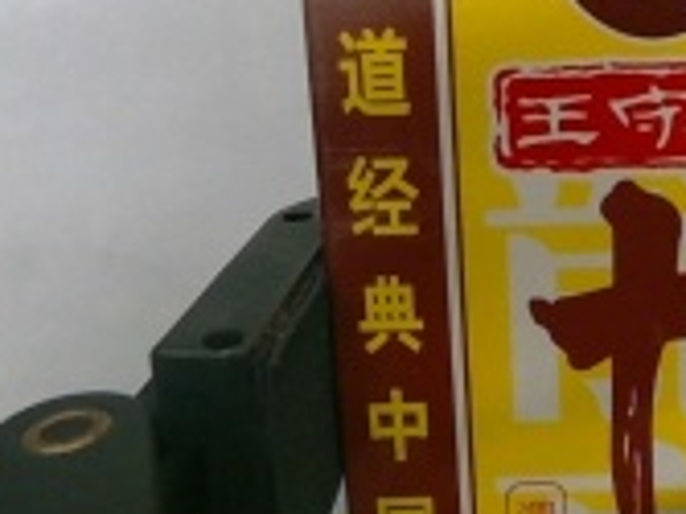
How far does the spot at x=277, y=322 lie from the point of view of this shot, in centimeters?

I'd say 8 cm.

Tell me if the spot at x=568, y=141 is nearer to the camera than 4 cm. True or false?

False

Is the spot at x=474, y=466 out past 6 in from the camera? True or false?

False

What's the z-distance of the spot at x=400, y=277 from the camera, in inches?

Looks like 3 in.

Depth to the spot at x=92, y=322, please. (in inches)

Roughly 6 in.

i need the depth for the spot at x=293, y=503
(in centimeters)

It's about 8 cm away.

